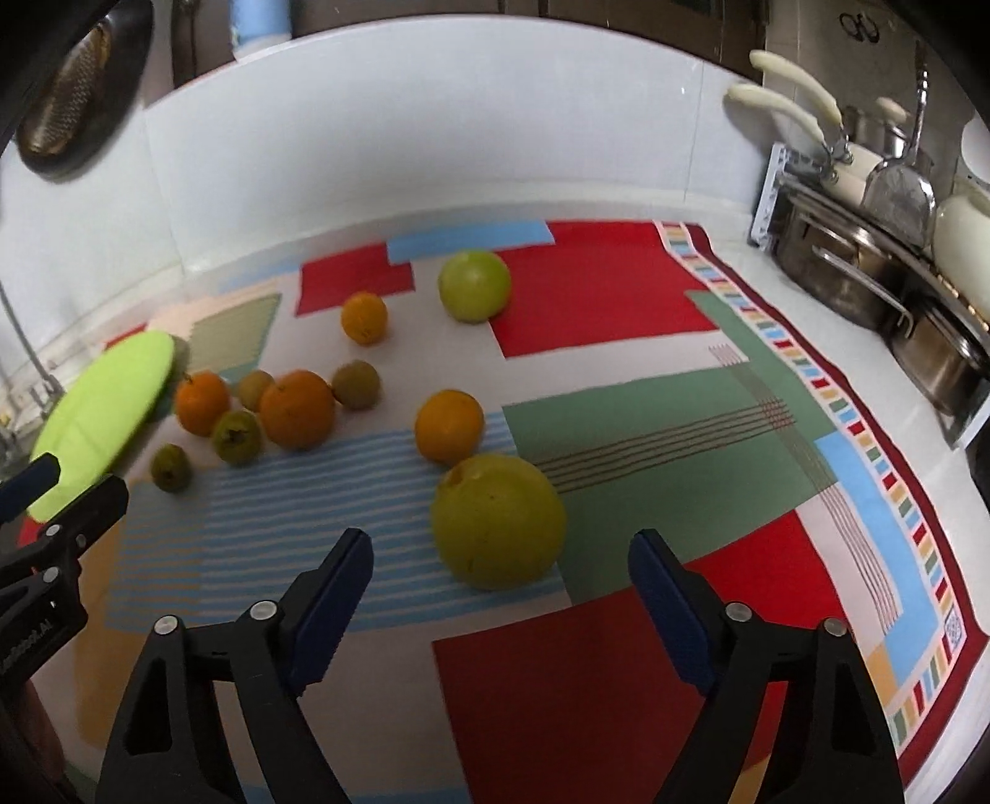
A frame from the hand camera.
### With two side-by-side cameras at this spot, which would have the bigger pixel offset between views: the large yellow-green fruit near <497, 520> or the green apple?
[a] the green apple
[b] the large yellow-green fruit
b

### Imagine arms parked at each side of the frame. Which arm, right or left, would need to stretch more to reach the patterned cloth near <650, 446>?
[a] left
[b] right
a

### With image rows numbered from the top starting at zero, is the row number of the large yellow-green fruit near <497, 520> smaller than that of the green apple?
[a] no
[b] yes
a

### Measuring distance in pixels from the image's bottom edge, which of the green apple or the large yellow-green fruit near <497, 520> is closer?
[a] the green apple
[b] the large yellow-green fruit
b

